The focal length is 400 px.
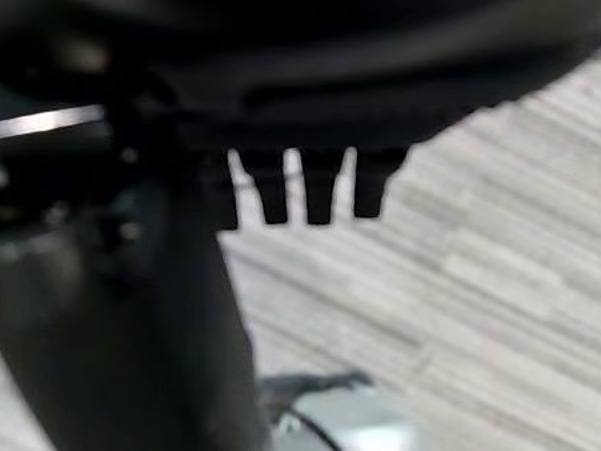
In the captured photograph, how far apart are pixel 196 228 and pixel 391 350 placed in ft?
2.009

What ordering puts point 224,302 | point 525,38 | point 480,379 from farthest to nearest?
point 480,379
point 224,302
point 525,38

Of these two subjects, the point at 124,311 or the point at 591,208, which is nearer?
the point at 124,311

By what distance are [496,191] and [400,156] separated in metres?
0.608

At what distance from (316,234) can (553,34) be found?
23.01 inches

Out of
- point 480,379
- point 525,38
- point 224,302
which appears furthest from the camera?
point 480,379

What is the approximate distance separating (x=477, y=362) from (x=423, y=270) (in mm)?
167

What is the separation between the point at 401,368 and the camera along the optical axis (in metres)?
0.621

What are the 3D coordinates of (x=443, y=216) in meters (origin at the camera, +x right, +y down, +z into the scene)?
(0.228, -0.015, 0.637)

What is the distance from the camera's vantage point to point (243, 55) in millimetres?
47

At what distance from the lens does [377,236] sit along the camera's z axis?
633mm

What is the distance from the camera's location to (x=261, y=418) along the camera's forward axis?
0.081m

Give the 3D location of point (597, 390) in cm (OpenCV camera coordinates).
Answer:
(47.9, 26.5, 63.3)

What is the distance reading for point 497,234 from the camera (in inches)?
25.12

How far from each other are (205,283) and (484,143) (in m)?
0.687

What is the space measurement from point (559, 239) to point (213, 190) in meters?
0.680

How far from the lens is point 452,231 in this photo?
636mm

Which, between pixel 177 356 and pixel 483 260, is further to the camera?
pixel 483 260

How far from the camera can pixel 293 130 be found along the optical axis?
2.42 inches

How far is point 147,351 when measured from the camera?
55 millimetres

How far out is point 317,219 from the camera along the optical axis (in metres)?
0.164

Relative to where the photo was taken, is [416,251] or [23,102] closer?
[23,102]

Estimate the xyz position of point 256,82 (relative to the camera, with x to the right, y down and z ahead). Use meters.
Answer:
(-0.006, -0.018, 0.051)
